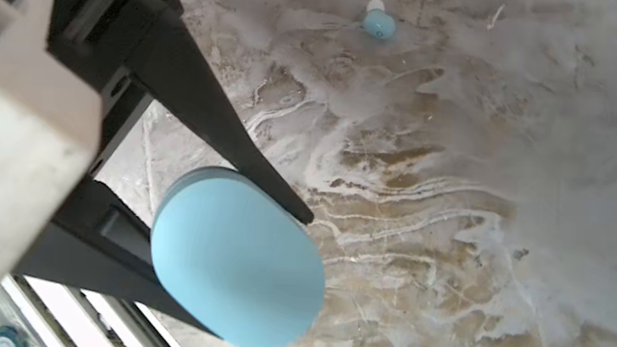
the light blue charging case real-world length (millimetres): 59
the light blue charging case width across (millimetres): 40
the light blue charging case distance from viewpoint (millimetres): 139
